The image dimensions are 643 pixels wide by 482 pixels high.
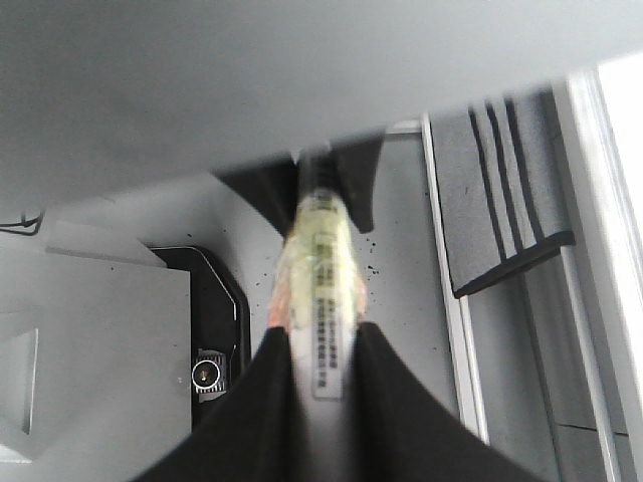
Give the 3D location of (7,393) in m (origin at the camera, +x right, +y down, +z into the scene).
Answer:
(-0.299, 0.153, 0.466)

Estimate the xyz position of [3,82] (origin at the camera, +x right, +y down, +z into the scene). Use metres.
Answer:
(-0.044, -0.020, 0.068)

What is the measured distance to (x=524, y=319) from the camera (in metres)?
1.041

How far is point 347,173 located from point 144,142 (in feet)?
0.169

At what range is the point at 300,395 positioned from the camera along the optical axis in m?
0.094

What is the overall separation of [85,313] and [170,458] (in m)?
0.611

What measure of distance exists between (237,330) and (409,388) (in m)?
0.919

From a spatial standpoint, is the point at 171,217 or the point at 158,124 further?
the point at 171,217

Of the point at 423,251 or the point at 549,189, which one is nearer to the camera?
the point at 549,189

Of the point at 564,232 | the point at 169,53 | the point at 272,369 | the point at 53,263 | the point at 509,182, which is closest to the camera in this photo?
the point at 169,53

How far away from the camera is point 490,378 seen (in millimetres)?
1010

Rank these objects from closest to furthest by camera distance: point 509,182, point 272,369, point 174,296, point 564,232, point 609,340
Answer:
point 272,369
point 609,340
point 564,232
point 509,182
point 174,296

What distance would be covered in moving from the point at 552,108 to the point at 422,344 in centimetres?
73.5

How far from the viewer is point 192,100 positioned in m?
0.077

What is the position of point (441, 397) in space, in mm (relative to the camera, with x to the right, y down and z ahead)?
(238, 342, 1015)

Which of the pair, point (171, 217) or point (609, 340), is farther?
point (171, 217)

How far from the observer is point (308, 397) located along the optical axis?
0.304 ft

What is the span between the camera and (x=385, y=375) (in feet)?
0.294

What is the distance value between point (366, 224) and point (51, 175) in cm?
7.6

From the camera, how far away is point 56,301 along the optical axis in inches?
22.17

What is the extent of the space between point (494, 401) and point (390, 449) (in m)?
1.033

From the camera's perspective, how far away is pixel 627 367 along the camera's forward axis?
27.3cm

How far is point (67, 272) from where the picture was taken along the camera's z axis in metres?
0.588
